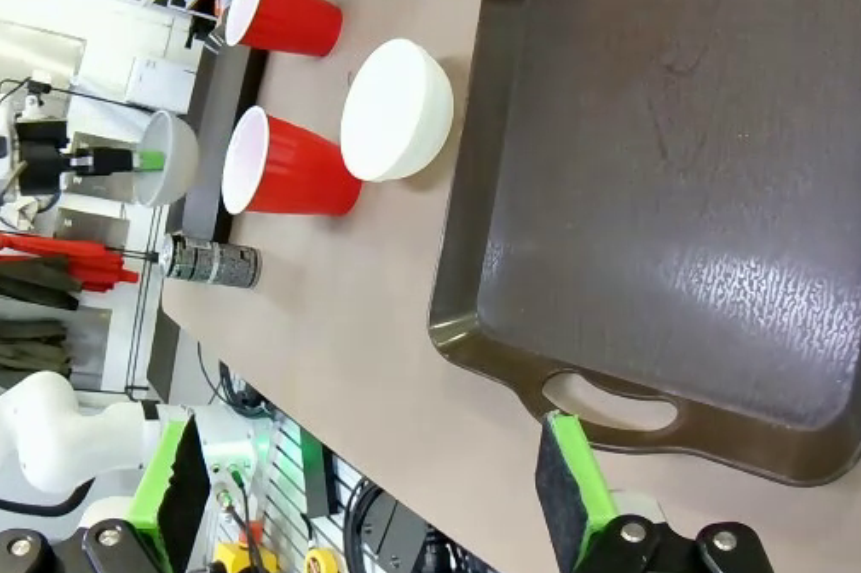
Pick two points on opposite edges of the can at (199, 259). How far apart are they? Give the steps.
Physical size ≈ 12.2 cm
Endpoints: (159, 253), (260, 269)
Size in the image = √((260 - 159)² + (269 - 253)²) = 102 px
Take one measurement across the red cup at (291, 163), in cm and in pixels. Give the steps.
Physical size ≈ 7.5 cm
Endpoints: (291, 211), (292, 124)
Size in the image = √((292 - 291)² + (211 - 124)²) = 87 px
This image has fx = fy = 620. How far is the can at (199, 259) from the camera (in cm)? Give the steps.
Depth = focal length · physical size / size in the image = 620 · 12.2 / 102 = 74.2 cm
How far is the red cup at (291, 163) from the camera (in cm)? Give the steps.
Depth = focal length · physical size / size in the image = 620 · 7.5 / 87 = 53.4 cm
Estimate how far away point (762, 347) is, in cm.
23.8
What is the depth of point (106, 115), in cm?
347.6
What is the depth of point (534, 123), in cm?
38.3
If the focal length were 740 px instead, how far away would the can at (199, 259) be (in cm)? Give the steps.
Depth = focal length · physical size / size in the image = 740 · 12.2 / 102 = 88.5 cm
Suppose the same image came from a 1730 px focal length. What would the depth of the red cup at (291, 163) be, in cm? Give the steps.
Depth = focal length · physical size / size in the image = 1730 · 7.5 / 87 = 149.1 cm
